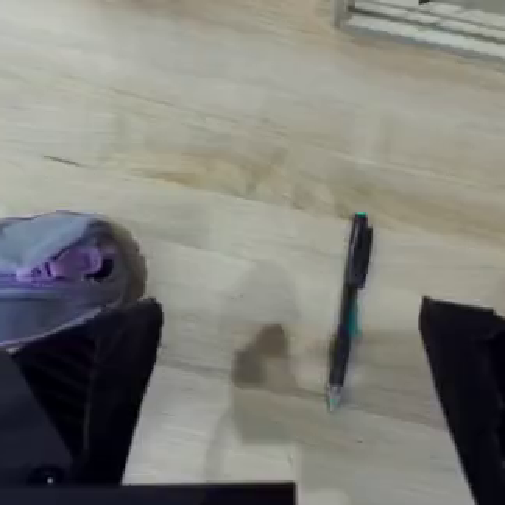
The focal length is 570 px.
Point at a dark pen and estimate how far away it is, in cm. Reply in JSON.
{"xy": [359, 254], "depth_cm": 42.5}
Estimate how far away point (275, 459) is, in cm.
40.7
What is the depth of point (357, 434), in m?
0.409
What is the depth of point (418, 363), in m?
0.417
